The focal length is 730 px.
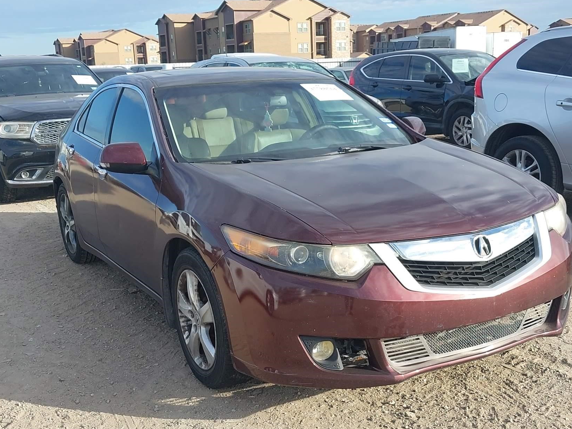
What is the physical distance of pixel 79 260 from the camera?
630 centimetres

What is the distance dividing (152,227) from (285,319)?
4.40 ft

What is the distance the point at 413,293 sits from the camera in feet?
10.3

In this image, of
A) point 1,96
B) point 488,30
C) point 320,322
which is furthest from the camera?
point 488,30

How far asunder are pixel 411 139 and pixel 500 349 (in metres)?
1.81

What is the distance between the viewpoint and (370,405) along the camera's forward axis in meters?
3.59

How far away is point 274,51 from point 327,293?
210ft

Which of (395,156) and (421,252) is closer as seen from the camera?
(421,252)

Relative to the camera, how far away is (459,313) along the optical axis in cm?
319

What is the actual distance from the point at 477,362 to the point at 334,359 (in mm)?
1125

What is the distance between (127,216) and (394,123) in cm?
188

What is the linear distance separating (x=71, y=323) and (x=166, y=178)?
1.53m

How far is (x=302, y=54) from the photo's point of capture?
6839 centimetres

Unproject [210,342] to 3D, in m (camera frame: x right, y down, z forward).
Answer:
(-0.39, 0.66, 3.74)

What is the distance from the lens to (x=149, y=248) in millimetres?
4300

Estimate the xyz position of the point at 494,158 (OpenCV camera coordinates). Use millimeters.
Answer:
(1224, -325, 4329)

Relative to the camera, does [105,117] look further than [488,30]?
No

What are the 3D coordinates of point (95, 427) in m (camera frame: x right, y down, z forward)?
(-0.93, 1.04, 3.54)

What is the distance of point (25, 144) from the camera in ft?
29.7

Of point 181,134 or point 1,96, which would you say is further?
point 1,96

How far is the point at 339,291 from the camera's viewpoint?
3.11m

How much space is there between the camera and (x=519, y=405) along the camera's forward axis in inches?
137

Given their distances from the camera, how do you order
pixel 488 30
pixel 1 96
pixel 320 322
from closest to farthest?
pixel 320 322, pixel 1 96, pixel 488 30
